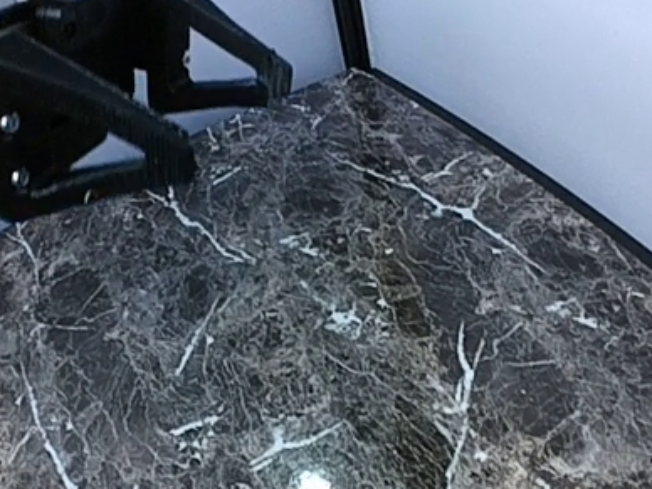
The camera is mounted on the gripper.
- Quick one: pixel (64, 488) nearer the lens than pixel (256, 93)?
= nope
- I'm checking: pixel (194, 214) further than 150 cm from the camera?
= nope
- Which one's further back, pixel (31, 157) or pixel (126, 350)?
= pixel (126, 350)
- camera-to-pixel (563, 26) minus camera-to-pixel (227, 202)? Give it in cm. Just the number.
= -14.6
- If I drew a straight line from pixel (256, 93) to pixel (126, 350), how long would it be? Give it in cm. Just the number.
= 32.4
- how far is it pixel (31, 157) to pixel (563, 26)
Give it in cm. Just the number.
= 45.1
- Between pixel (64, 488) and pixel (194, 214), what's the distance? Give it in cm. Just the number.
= 31.8
